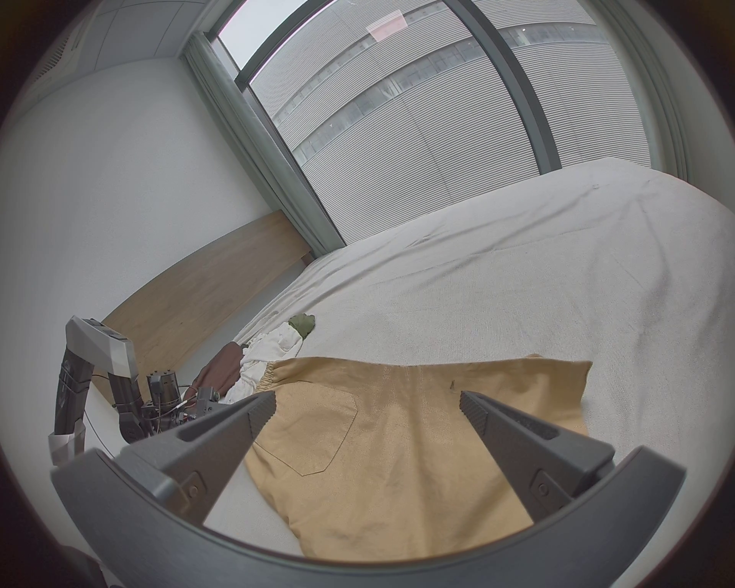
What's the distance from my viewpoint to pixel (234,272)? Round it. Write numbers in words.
ninety-nine centimetres
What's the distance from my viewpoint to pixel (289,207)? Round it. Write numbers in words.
one hundred twenty-seven centimetres
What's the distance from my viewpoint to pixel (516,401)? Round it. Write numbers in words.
thirteen centimetres
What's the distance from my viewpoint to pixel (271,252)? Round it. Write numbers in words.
one hundred twenty centimetres
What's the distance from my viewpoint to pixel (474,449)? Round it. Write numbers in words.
thirteen centimetres
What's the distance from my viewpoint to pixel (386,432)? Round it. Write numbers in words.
twenty centimetres
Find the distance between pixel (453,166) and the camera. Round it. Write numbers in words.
ninety-one centimetres
